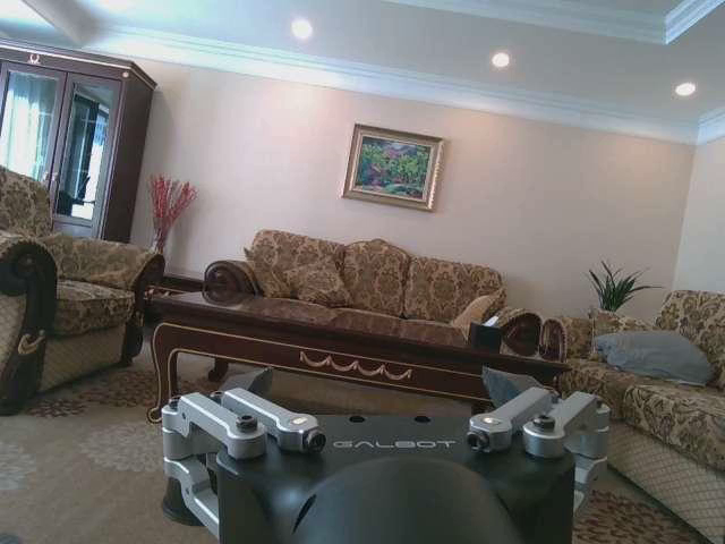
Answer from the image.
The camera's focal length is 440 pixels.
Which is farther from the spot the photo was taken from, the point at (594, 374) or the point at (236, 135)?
The point at (236, 135).

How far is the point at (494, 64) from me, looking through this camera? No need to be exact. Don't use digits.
Three hundred forty-six centimetres.

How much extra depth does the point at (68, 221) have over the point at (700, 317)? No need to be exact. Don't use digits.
One hundred nine centimetres.

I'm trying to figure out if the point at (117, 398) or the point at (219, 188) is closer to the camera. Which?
The point at (117, 398).

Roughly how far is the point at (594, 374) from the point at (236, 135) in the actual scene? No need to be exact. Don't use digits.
Three hundred twenty-seven centimetres.

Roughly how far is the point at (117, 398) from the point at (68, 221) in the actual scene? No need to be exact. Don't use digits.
Two hundred sixteen centimetres.

